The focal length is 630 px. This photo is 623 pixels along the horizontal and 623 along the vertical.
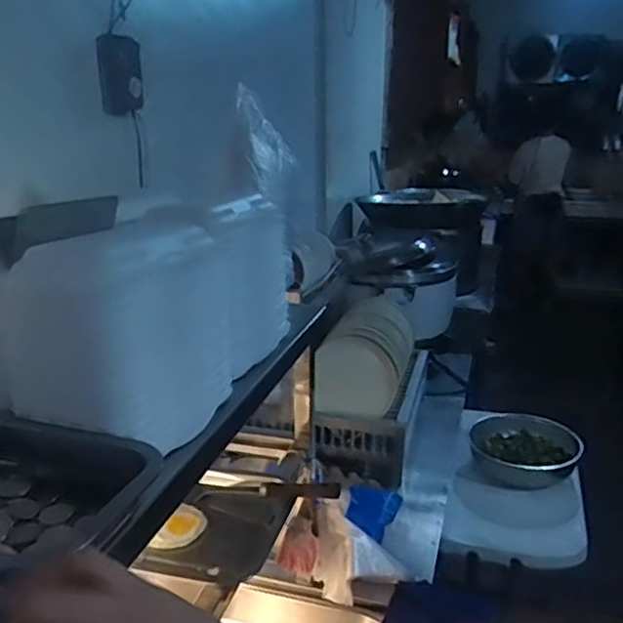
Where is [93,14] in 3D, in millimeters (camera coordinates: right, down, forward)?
(-391, -532, 1127)

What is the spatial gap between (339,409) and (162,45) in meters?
0.89

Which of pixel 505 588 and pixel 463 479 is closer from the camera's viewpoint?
pixel 463 479

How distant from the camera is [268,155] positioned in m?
0.80

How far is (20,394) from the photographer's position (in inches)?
19.42

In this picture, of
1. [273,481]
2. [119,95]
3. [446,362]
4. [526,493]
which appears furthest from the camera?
[446,362]

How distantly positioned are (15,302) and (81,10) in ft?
2.79

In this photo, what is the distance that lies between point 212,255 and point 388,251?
4.882 ft

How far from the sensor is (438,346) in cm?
211.5

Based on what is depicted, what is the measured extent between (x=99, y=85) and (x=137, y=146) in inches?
4.90

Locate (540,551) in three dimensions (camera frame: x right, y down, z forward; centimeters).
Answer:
(49.8, 52.2, 137.0)

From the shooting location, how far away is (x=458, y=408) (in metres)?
1.80

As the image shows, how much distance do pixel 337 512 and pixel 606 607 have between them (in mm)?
1944

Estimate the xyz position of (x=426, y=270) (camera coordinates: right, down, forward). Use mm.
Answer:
(356, -126, 1953)

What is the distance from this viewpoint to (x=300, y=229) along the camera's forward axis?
1.75 meters

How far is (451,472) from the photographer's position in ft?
5.42

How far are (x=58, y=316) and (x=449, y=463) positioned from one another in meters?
1.39

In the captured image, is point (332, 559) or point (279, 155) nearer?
point (279, 155)

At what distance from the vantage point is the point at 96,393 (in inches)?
19.08

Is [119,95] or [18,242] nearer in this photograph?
[18,242]

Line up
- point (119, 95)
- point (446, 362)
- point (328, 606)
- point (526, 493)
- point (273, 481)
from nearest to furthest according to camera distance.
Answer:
point (273, 481) < point (328, 606) < point (119, 95) < point (526, 493) < point (446, 362)

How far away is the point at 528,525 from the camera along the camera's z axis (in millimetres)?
1438

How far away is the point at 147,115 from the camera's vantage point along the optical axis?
120.2cm
